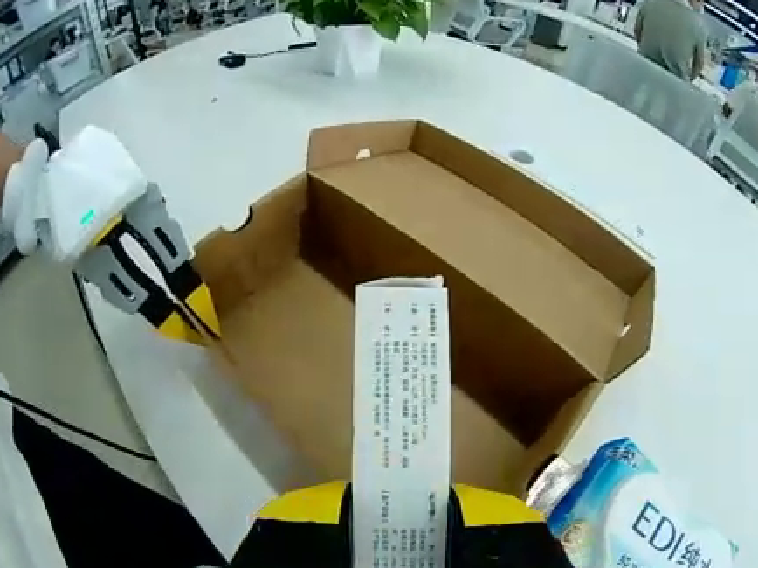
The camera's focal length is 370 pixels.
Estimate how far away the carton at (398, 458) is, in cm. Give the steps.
Physical size ~ 2.7 cm
Opposite edges: (352, 458), (450, 460)
Size in pixels = sqrt((450 - 352)**2 + (460 - 458)**2) = 98 px
Distance = focal length * physical size / size in pixels = 370 * 2.7 / 98 = 10.2 cm
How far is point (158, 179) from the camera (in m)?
0.466
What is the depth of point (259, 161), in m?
0.477
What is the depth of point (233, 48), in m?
0.908
